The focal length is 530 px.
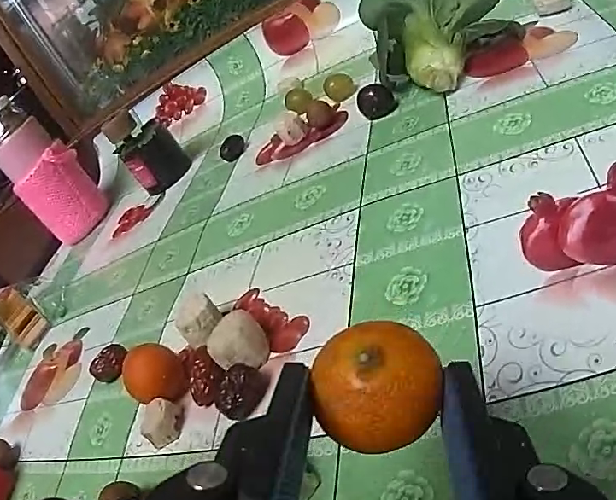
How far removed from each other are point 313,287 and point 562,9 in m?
0.307

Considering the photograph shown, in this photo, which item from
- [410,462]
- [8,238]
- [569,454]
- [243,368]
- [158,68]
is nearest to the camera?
[569,454]

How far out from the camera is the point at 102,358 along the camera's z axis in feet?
1.013

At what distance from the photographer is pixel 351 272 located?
0.861ft

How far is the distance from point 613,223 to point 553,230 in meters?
0.027

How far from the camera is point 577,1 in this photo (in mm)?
360

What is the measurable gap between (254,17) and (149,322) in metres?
1.047

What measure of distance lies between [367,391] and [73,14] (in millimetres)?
1551

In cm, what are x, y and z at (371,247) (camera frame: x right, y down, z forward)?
(3.2, -0.2, 26.8)

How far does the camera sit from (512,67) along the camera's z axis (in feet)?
1.088

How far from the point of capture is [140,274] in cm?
40.4

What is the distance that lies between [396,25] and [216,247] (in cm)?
20.7

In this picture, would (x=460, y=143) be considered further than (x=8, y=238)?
No

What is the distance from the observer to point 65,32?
1.343 m

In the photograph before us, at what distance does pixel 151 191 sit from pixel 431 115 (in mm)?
308

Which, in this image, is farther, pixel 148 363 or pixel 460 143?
pixel 460 143

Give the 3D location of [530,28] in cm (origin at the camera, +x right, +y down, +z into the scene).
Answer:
(17.0, -17.6, 36.1)

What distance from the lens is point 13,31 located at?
128.6cm

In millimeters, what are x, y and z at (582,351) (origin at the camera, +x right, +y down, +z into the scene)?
(94, 35, 162)

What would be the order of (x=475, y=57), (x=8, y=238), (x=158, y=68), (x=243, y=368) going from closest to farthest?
(x=243, y=368) → (x=475, y=57) → (x=158, y=68) → (x=8, y=238)

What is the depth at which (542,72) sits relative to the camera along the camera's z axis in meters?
0.305

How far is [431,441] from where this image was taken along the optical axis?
0.171 metres

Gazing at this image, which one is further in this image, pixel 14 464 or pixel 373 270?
pixel 14 464
